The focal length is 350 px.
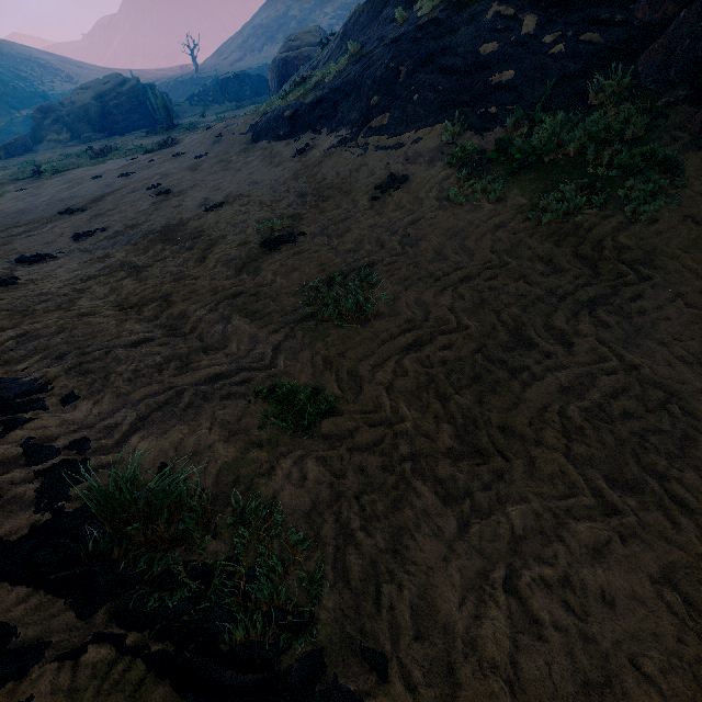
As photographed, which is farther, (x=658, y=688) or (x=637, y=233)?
(x=637, y=233)

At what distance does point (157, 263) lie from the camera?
6.34m

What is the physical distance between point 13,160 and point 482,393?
45.9 m

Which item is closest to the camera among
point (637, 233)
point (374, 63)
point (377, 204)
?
point (637, 233)

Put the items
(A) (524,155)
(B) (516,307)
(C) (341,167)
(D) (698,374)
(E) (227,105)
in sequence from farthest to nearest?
(E) (227,105)
(C) (341,167)
(A) (524,155)
(B) (516,307)
(D) (698,374)

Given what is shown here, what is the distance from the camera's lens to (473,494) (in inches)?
86.2

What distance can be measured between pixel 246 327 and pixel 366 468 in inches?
99.4

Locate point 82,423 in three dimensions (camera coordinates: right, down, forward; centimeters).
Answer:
(-203, 55, 265)

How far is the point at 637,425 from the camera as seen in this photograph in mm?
2486

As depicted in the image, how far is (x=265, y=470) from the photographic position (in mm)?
2344

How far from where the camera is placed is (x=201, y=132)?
64.1 ft

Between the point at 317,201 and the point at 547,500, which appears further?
the point at 317,201

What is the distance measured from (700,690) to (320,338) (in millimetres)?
3345

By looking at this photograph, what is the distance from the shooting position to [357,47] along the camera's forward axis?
1351 cm

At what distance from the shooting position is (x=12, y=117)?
54.8m

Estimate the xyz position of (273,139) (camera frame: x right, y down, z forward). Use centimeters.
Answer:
(-308, -842, 1400)

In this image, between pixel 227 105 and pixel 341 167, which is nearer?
pixel 341 167

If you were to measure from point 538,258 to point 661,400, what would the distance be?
2.29m

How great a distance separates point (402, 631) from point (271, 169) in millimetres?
11843

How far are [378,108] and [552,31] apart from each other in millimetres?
4062

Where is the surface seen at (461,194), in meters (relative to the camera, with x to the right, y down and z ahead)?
(1.83, -2.59, 5.82)

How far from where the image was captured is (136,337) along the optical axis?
411cm

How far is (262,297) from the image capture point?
188 inches
